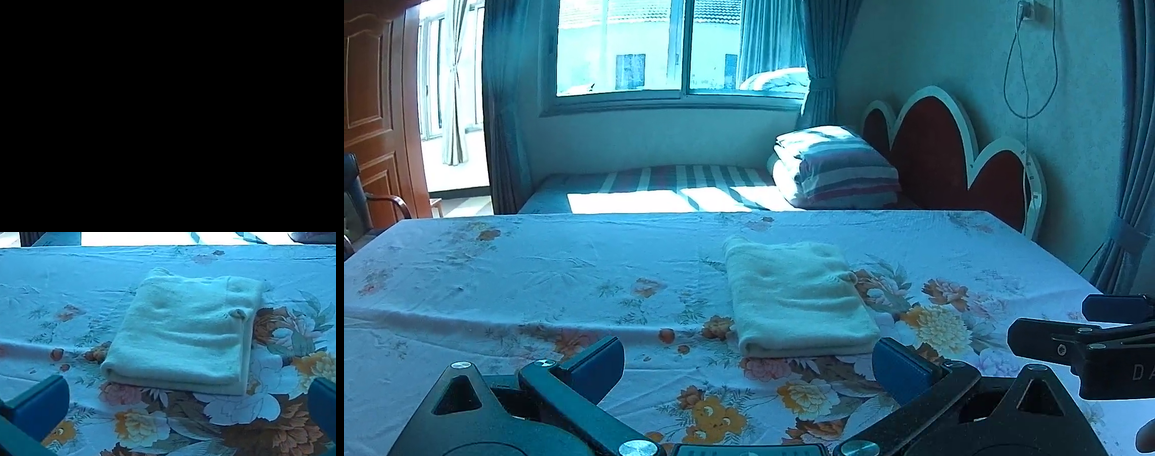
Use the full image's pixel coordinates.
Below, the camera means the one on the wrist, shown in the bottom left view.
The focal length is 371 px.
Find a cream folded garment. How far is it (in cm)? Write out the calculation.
Position in the image: (187, 335)
Edges: (121, 323), (252, 338)
Span in the image = √((252 - 121)² + (338 - 323)²) = 132 px
True span ≈ 19.4 cm
Depth = focal length · true span / span in the image = 371 · 19.4 / 132 = 54.5 cm
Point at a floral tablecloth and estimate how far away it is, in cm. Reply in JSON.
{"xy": [0, 303], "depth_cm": 69.3}
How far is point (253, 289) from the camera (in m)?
0.626
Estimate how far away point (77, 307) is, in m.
0.670
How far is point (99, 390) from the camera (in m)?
0.469
